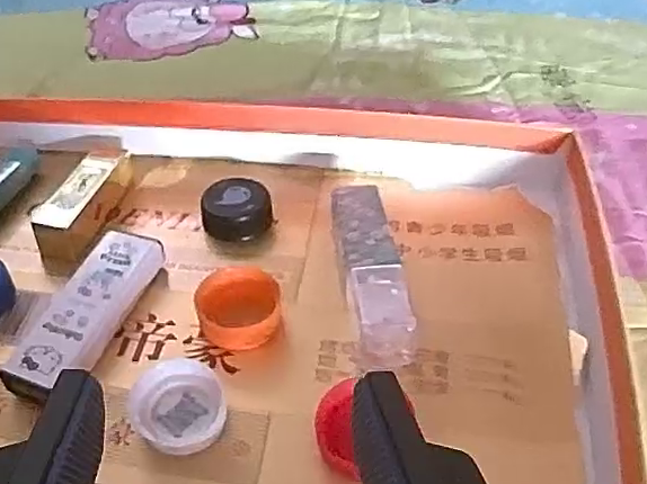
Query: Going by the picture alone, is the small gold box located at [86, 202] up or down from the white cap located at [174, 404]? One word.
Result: up
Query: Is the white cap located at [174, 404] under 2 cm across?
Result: nope
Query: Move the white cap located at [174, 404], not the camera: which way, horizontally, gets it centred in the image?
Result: right
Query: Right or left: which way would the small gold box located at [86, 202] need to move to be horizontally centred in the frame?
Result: right
